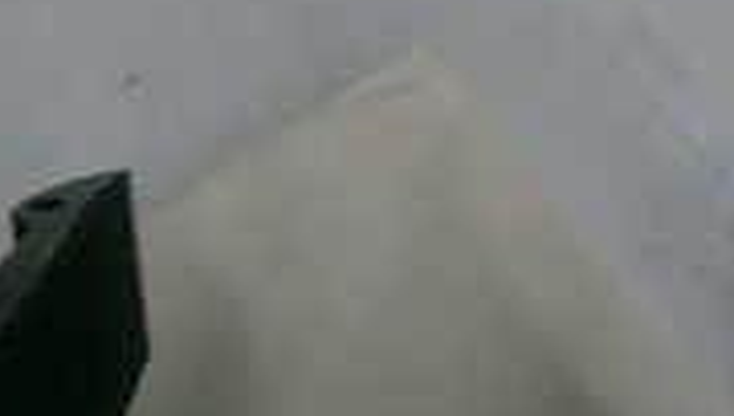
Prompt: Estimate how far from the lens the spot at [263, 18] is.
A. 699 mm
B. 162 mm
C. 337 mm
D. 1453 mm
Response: B

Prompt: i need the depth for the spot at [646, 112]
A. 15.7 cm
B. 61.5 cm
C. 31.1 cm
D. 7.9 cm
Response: A

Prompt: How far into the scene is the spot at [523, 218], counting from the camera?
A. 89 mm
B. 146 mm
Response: B

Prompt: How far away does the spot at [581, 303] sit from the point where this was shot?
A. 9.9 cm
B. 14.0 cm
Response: B

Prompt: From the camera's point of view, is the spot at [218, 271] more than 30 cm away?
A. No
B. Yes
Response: A

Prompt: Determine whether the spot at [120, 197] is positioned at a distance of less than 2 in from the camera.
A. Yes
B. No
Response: B

